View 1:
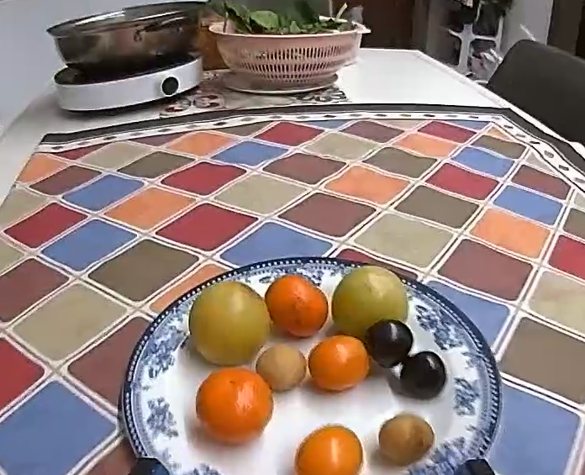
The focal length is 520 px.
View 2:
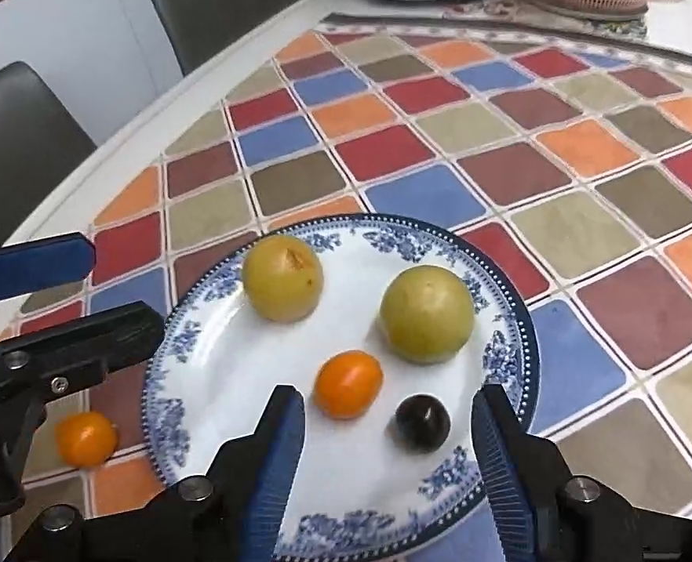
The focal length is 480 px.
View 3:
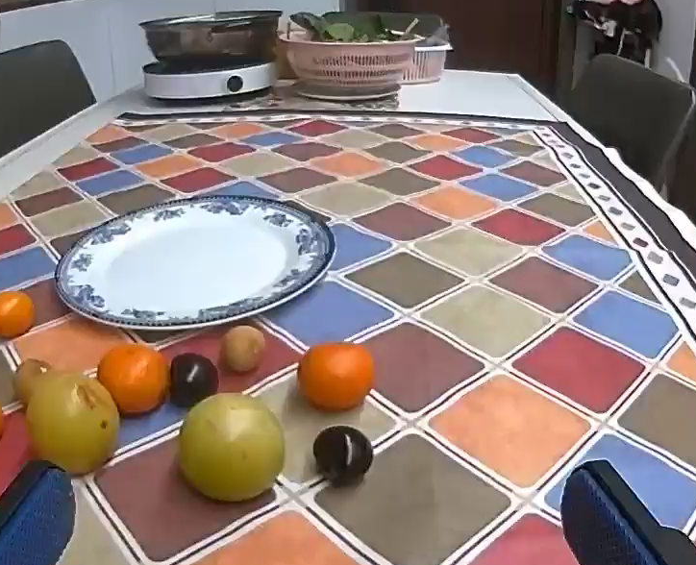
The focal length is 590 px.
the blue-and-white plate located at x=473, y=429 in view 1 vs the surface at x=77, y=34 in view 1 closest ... blue-and-white plate located at x=473, y=429 in view 1
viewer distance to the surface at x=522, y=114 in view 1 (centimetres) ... 79
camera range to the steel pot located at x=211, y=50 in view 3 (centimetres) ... 93
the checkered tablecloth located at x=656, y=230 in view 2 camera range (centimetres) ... 28
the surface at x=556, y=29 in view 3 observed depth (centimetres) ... 227
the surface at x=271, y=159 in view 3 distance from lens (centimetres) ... 69
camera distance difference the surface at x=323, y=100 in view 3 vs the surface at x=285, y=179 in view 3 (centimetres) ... 35
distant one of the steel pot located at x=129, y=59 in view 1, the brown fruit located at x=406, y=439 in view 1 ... steel pot
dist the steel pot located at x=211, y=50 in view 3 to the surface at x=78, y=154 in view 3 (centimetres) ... 32
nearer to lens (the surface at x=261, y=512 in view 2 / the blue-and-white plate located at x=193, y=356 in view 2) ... surface at x=261, y=512 in view 2
